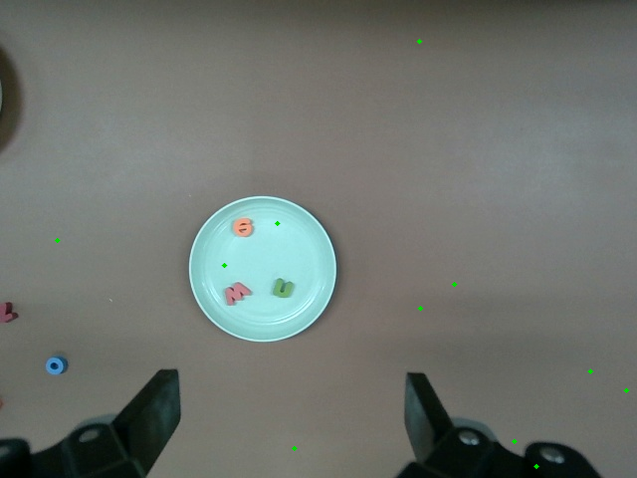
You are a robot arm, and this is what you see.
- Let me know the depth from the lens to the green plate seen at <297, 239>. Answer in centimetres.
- ~53.2 centimeters
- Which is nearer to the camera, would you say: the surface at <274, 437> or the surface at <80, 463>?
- the surface at <80, 463>
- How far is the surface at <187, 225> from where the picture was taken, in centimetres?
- ~54.0 centimeters
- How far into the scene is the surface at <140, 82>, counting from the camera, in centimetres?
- ~52.5 centimeters
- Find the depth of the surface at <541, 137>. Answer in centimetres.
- ~53.2 centimeters
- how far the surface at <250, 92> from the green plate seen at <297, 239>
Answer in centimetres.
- ~21.2 centimeters
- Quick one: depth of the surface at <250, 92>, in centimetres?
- ~52.6 centimeters
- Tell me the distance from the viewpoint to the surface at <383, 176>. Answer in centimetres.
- ~53.5 centimeters
